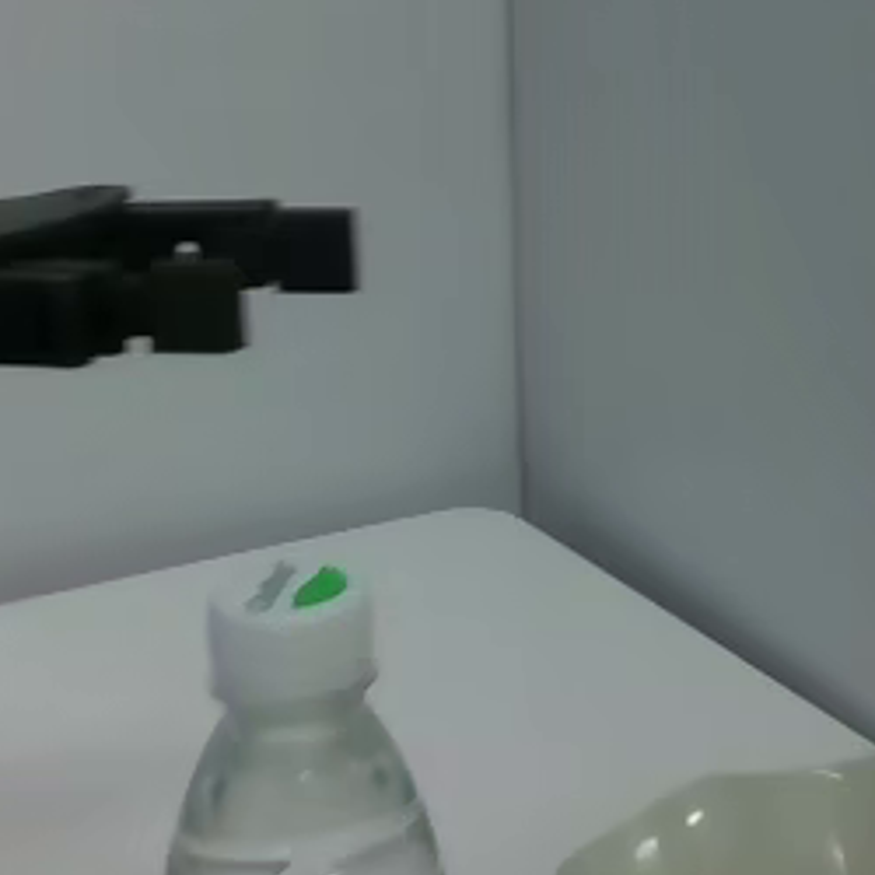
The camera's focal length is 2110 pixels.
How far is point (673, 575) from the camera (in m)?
0.86
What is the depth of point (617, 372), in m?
0.88
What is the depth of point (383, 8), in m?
0.91
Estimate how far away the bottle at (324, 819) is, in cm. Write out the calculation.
Actual size ~ 5.0 cm
Edge pixels: (176, 819), (428, 819)
Size in the image = 428 - 176 = 252 px
Distance from the camera = focal length * actual size / size in the image = 2110 * 5.0 / 252 = 41.9 cm
